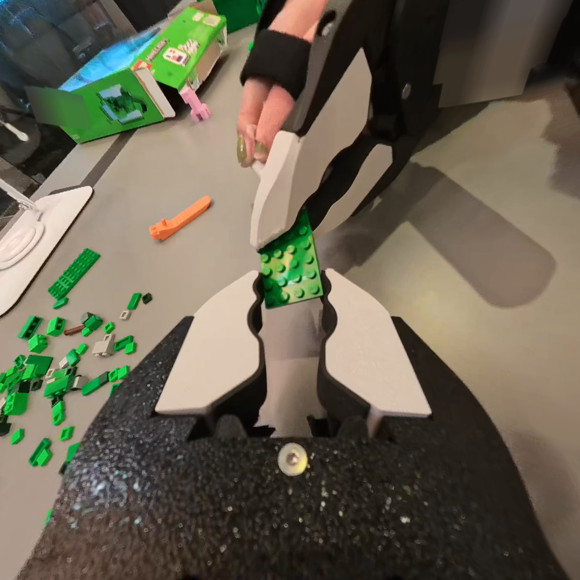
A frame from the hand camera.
Given the spot at pixel (537,323) and the spot at pixel (530,106), return the one farther from the camera.
A: the spot at pixel (530,106)
B: the spot at pixel (537,323)
A
Given the green plate located at (291,276) and the spot at pixel (36,392), return the one farther from the camera.
A: the green plate located at (291,276)
B: the spot at pixel (36,392)
B
Given the spot at pixel (4,224) and the grey table located at (470,329), return the one farther from the camera.
A: the grey table located at (470,329)
B: the spot at pixel (4,224)
B
Given the spot at pixel (136,235) and the spot at pixel (573,97), return the one farther from the camera.
A: the spot at pixel (573,97)
B: the spot at pixel (136,235)
B
